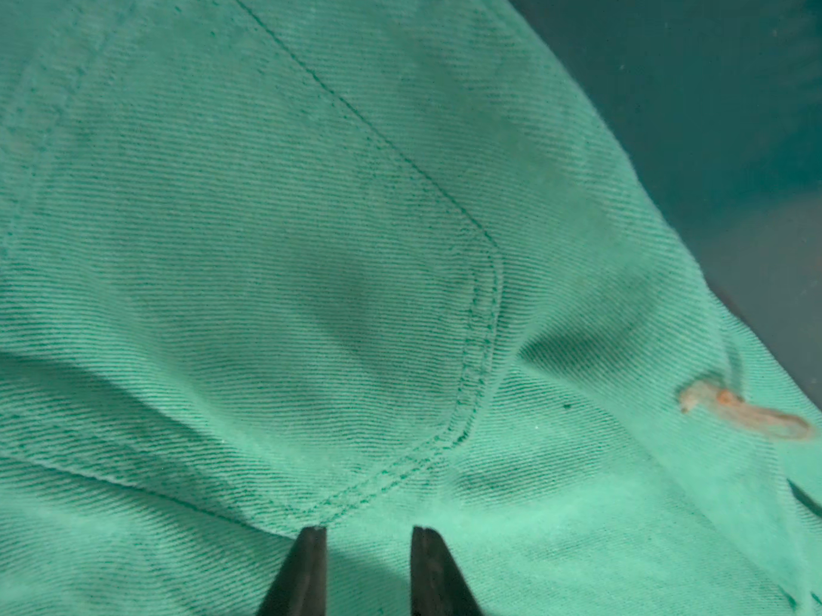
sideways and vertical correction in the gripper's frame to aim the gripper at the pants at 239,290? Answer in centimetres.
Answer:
left 3.9cm; up 4.6cm
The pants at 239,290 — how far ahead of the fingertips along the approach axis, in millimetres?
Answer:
45mm
